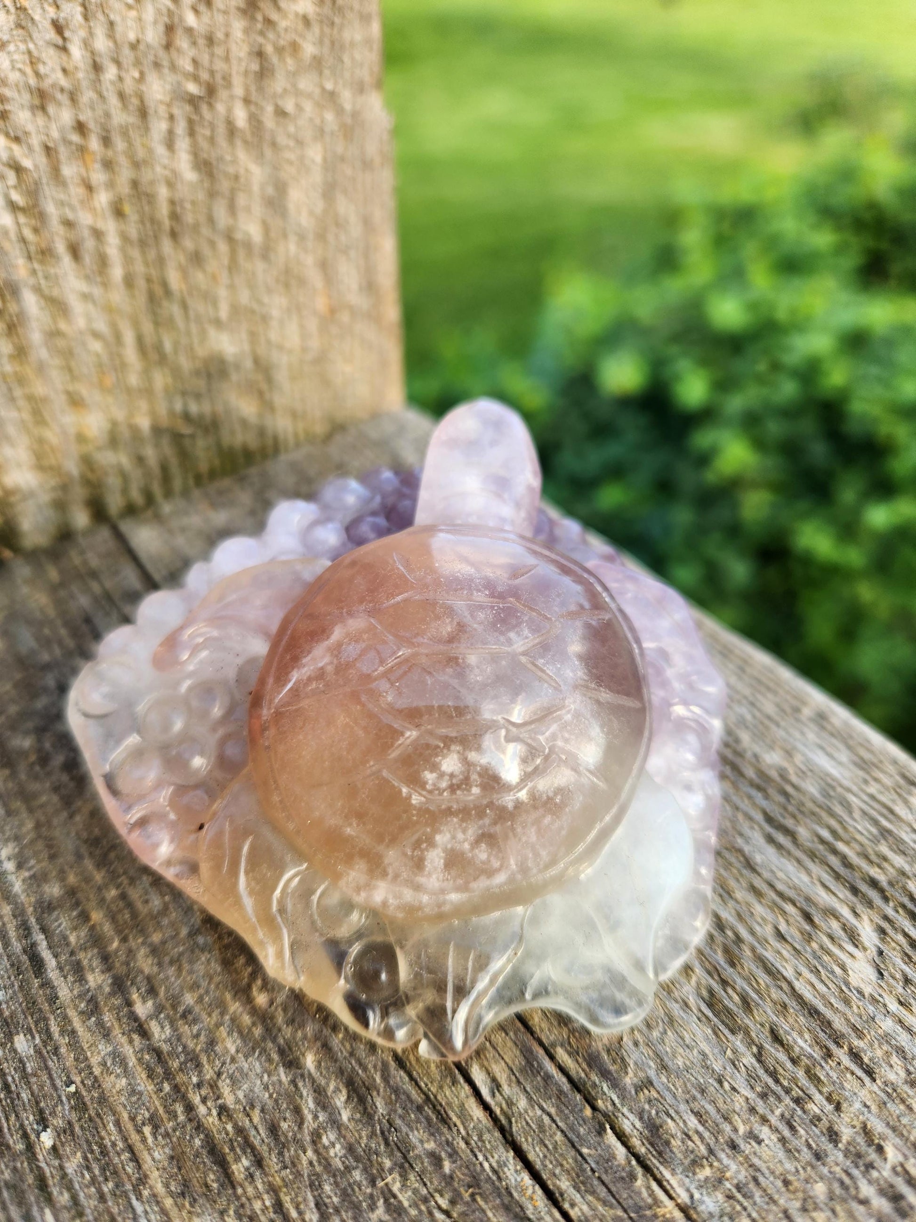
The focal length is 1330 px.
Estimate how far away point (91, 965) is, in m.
0.164
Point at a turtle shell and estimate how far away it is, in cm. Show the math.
Position in the image: (451, 721)
Edges: (286, 835), (616, 604)
Span in the image = sqrt((616 - 286)**2 + (835 - 604)**2) = 403 px
Physical span ~ 4.7 cm
Distance = focal length * physical span / span in the image = 1330 * 4.7 / 403 = 15.5 cm
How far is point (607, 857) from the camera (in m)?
0.161
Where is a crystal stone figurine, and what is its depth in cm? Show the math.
Position in the image: (421, 747)
Edges: (138, 615), (710, 884)
Span in the image = sqrt((710 - 138)**2 + (884 - 615)**2) = 632 px
Physical span ~ 7.6 cm
Distance = focal length * physical span / span in the image = 1330 * 7.6 / 632 = 16.0 cm
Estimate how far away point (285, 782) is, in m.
0.156
